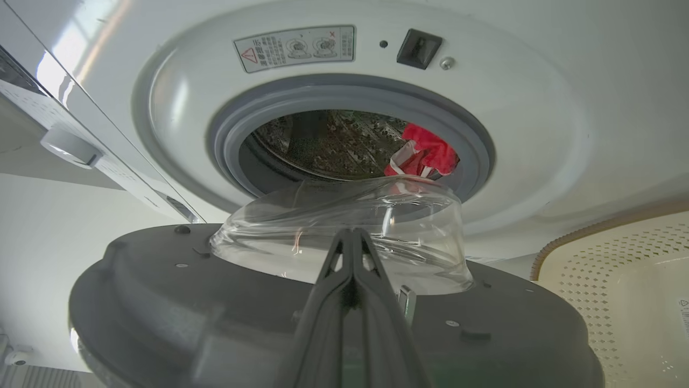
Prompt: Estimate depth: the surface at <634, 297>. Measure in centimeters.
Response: 34.8 centimeters

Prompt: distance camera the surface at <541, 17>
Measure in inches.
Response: 5.7 inches

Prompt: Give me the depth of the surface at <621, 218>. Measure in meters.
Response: 0.331 meters

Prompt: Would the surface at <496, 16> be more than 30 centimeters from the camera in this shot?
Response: No

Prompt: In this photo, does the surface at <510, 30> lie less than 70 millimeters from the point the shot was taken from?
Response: No

